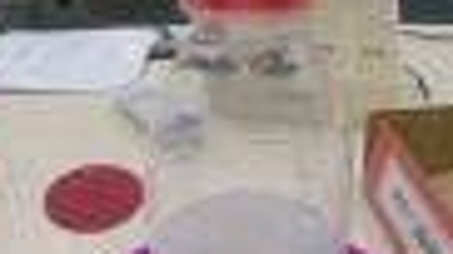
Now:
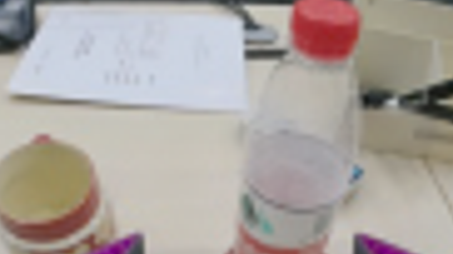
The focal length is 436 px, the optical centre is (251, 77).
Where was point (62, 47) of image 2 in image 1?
[3, 56]
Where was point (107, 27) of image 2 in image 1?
[44, 43]
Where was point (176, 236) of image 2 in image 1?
[29, 167]
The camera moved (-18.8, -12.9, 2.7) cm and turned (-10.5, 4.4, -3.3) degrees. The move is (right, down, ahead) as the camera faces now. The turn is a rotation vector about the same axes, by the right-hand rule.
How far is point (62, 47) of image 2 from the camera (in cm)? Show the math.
Same point in image 1: (3, 56)
Lens distortion: too large to triangulate
Estimated depth ≈ 54.9 cm
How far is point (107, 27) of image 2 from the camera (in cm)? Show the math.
Same point in image 1: (44, 43)
Lens distortion: too large to triangulate
Estimated depth ≈ 60.4 cm
